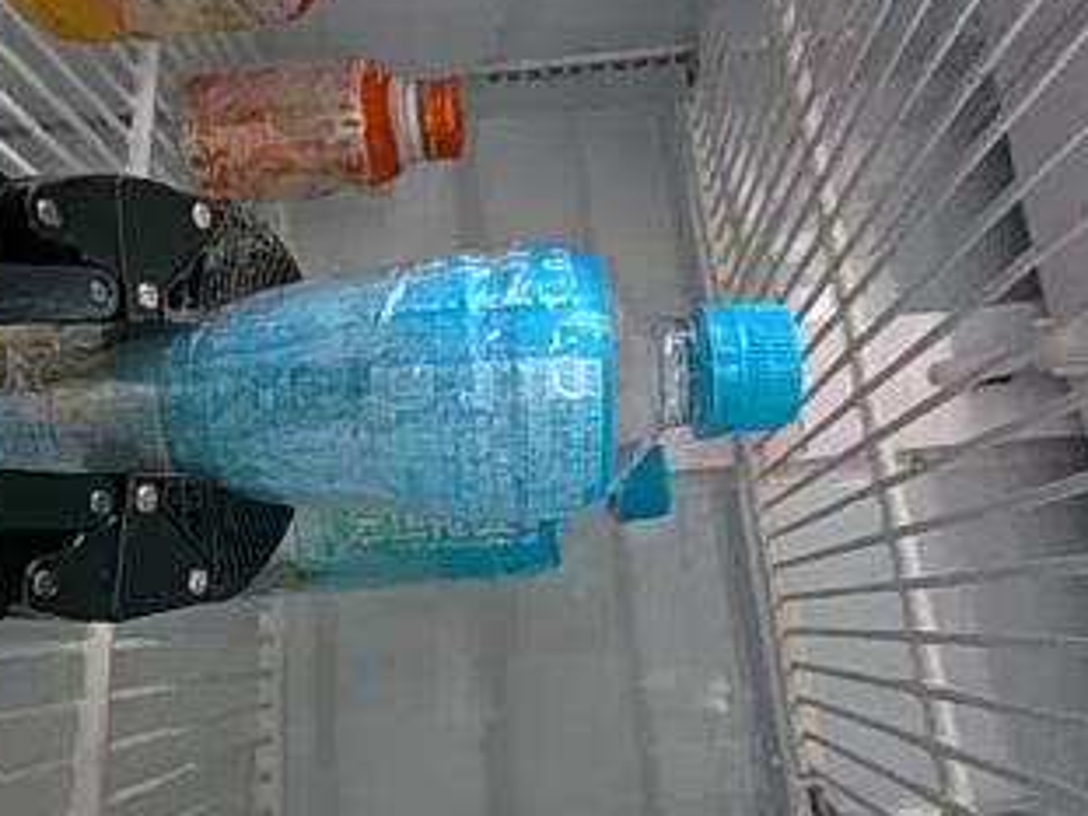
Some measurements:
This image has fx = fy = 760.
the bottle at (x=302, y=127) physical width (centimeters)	6
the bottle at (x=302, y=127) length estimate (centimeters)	13
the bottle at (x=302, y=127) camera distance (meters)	0.34
